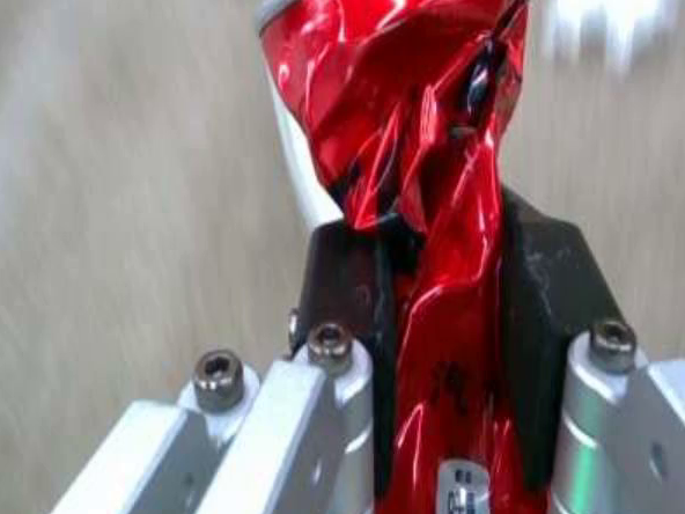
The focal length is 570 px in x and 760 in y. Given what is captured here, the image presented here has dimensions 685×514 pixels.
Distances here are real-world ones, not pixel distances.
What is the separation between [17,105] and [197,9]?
0.662 feet

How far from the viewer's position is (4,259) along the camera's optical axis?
19.76 inches

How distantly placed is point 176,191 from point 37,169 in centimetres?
16.4

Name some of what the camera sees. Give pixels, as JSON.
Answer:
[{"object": "can", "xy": [407, 95]}]

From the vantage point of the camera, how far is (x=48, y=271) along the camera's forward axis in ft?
1.56

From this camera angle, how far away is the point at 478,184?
0.11 m

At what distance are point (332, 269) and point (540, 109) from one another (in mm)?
300

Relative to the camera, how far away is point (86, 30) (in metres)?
0.59

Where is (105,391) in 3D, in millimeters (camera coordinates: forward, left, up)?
(412, 165, -70)

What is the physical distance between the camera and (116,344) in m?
0.42

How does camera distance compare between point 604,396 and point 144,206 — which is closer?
point 604,396

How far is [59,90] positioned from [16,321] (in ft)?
0.62

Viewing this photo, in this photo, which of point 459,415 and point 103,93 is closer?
point 459,415

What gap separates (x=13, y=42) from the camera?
62.8 cm

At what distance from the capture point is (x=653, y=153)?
1.071ft

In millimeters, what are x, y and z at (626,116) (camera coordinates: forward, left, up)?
(340, -181, 67)

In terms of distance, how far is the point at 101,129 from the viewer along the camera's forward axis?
20.52 inches

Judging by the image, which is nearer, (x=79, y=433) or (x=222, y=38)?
(x=79, y=433)
